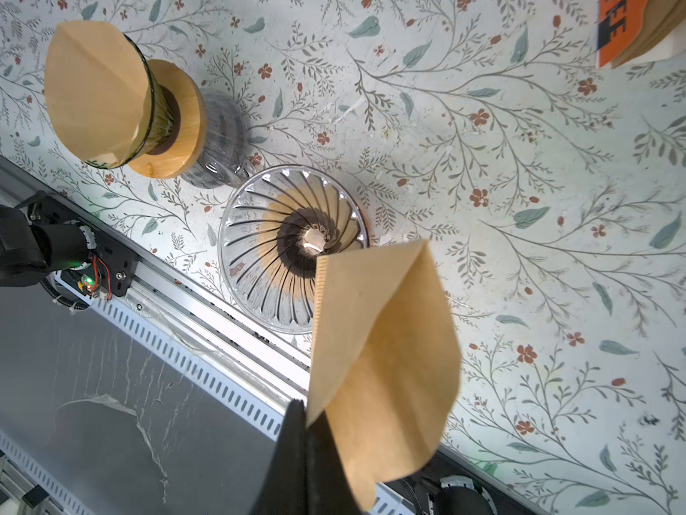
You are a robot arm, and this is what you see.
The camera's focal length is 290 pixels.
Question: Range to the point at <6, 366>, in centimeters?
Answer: 46.0 cm

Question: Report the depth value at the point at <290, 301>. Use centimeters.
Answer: 23.2 cm

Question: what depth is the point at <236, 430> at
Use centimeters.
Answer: 40.2 cm

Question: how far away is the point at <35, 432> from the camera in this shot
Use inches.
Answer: 18.4 in

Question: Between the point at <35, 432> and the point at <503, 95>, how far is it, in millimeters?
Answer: 865 mm

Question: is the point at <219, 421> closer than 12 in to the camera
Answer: no

